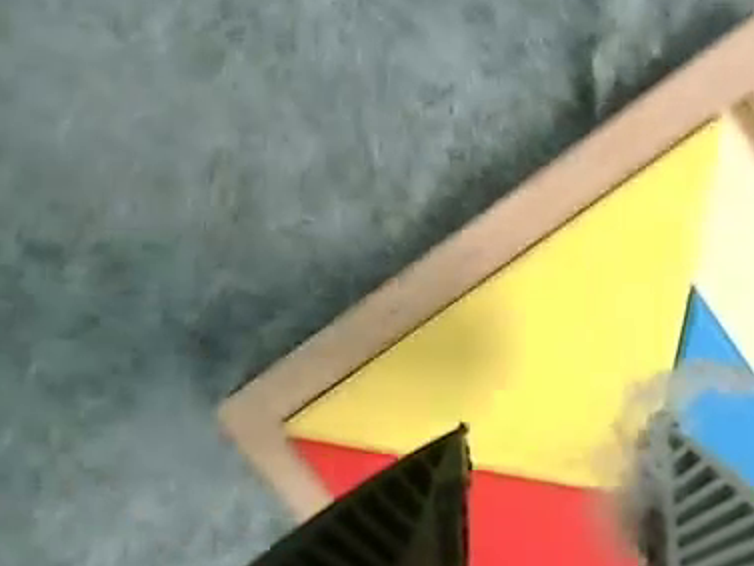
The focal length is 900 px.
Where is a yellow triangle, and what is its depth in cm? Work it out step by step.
Location: (537, 361)
Opposite edges: (498, 273), (612, 435)
Apparent size = sqrt((612 - 498)^2 + (435 - 273)^2) = 198 px
Actual size: about 3.6 cm
Distance from the camera = focal length * actual size / apparent size = 900 * 3.6 / 198 = 16.4 cm
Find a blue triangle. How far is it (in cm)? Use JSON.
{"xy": [741, 427], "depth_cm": 16.4}
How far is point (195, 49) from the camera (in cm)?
16.2
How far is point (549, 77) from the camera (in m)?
0.157
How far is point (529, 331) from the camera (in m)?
0.161
